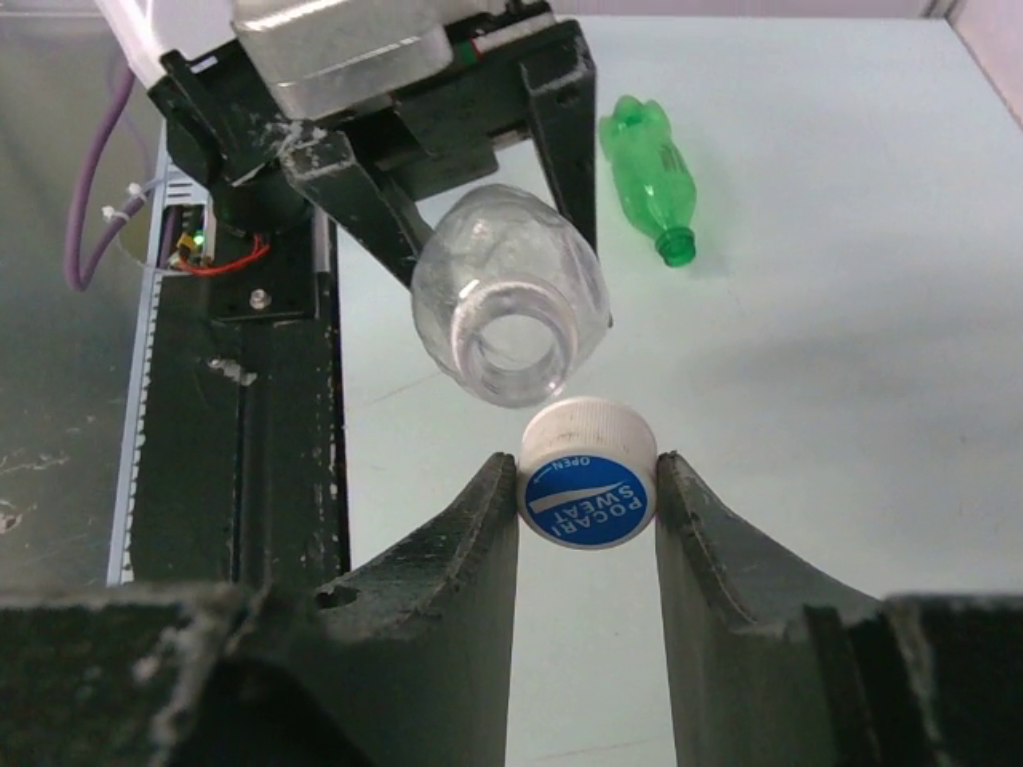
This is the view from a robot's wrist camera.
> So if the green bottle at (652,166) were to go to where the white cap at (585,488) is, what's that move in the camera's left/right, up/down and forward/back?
Left 0.050m, down 0.191m, back 0.412m
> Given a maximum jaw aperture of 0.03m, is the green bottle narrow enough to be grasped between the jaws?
No
